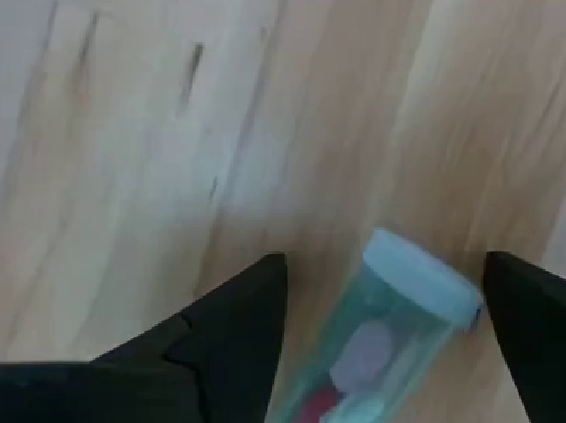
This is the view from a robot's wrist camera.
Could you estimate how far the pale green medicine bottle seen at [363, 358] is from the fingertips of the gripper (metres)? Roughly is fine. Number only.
0.02
